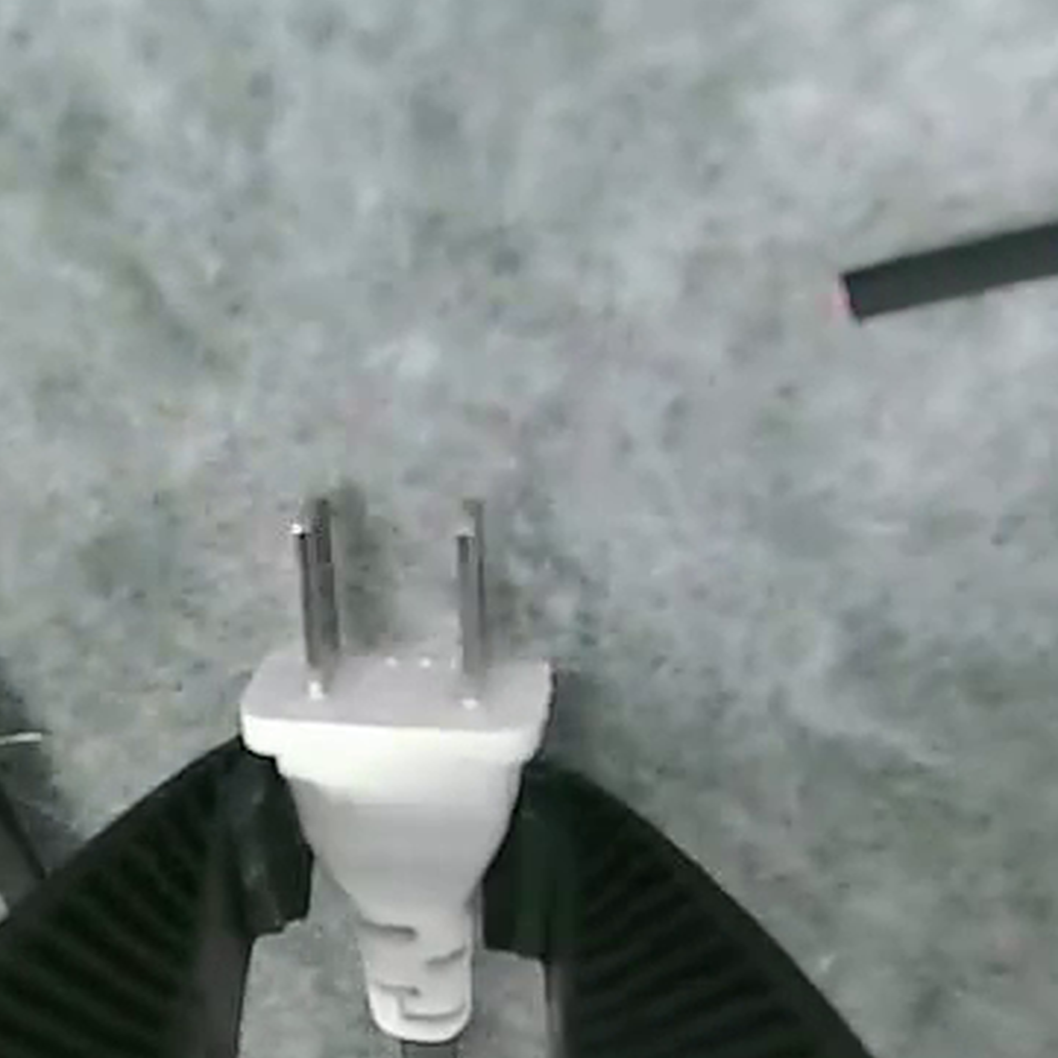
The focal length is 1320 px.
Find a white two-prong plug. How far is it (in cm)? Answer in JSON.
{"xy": [402, 745], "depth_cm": 11.2}
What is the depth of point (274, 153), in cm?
10.0
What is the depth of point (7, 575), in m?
0.12
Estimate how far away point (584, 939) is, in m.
0.10
